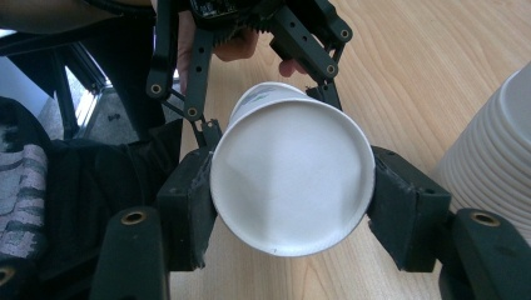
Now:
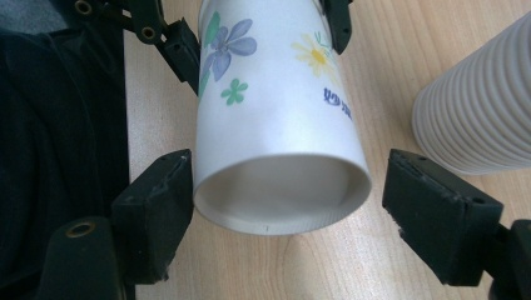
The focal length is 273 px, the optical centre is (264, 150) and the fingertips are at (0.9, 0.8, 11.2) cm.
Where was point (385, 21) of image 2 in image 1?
[387, 120]
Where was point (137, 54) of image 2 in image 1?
[187, 149]
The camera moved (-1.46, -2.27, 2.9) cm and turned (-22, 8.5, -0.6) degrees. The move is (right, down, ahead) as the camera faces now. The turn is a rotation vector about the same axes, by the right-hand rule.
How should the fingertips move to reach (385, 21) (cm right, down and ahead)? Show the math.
In image 1: (387, 120)
Lens distortion: small
Corrected for the turn = (387, 120) rotated by (22, -8.5, 0.6) degrees = (353, 10)
Shift in x = 353 - 385 = -32 px
Pixels from centre = 353 - 264 = 89 px
Depth = (focal length * move right - pixels from centre * move ahead) / shift = (273 * (-1.46) - 89 * 2.9) / (-32) = (-398.58 - 258.1) / (-32) = -656.68 / (-32) = 20.5 cm
Right of the camera ~ 9.2 cm
Down from the camera ~ -9.8 cm
From the fingertips = (right, down, depth) - fingertips = (9.2, -9.8, 20.5) - (0.9, 0.8, 11.2) = (8.3, -10.6, 9.3) cm
Is that point where the fingertips would close? no
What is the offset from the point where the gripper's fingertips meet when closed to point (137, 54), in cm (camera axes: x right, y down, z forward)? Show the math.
In image 1: (187, 149)
Lens distortion: small, but the shift is too small to rely on once the turn is undone
Depth ~ 19.5 cm
Right of the camera ~ -9.2 cm
Down from the camera ~ -7.0 cm
From the fingertips = (right, down, depth) - fingertips = (-9.2, -7.0, 19.5) - (0.9, 0.8, 11.2) = (-10.1, -7.8, 8.3) cm
Is that point where the fingertips would close? no
